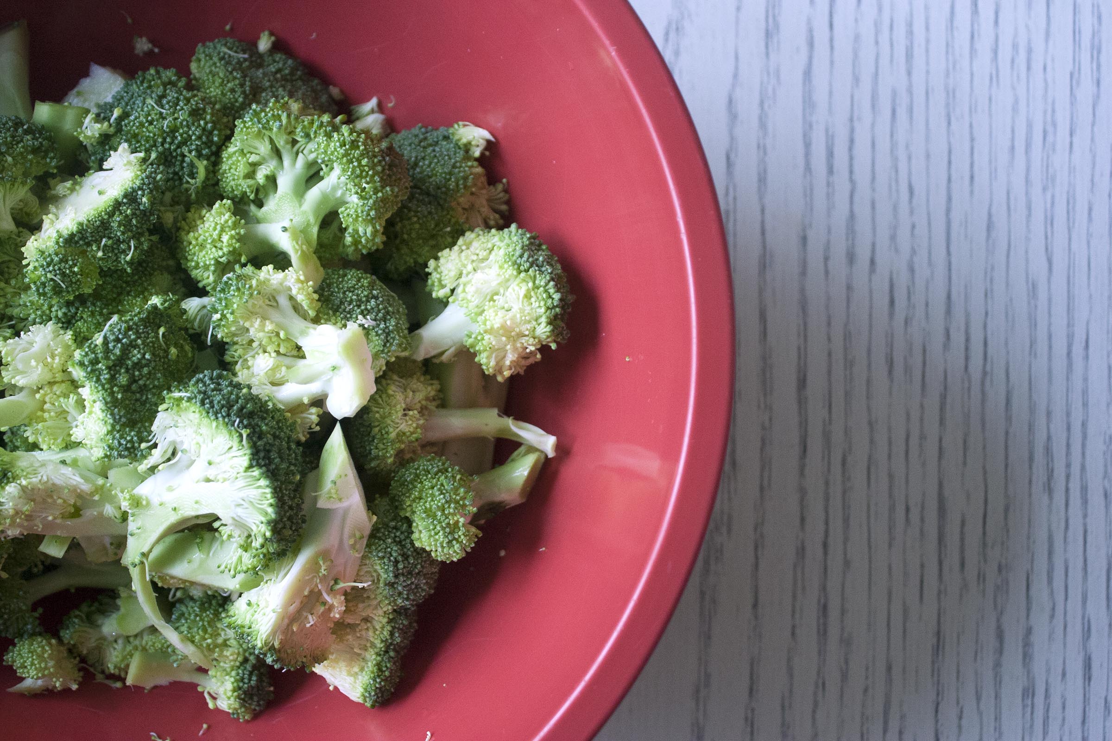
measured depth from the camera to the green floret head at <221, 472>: 27.0 cm
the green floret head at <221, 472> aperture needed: 4.8 cm
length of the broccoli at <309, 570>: 6.2 cm
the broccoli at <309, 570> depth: 28.2 cm
